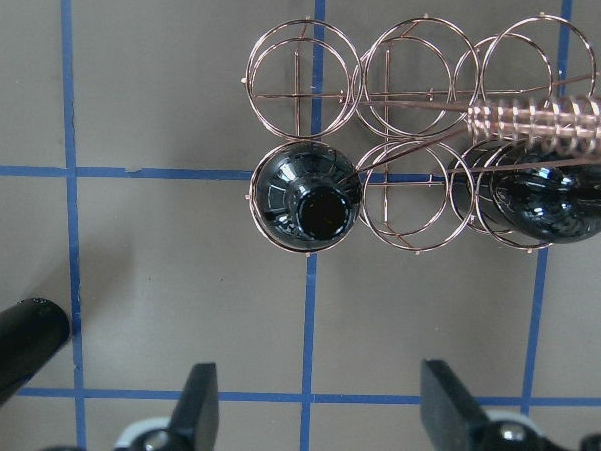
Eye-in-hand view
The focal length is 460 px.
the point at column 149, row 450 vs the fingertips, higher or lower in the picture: lower
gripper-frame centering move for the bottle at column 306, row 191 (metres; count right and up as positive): -0.001, 0.063
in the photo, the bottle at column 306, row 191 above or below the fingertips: above
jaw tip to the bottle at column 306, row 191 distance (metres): 0.087
